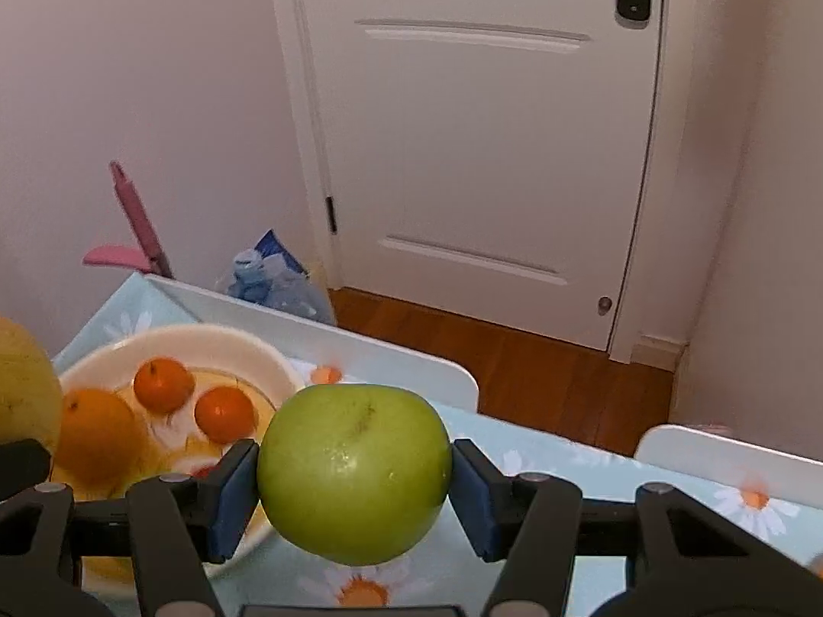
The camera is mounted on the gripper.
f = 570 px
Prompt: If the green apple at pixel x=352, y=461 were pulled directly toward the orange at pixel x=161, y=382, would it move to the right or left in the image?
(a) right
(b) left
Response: (b) left

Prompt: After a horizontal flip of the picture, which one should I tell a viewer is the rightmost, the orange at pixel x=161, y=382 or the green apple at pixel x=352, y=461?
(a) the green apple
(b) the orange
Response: (b) the orange

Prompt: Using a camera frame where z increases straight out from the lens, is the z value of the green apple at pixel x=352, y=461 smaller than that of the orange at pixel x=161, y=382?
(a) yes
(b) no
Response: (a) yes

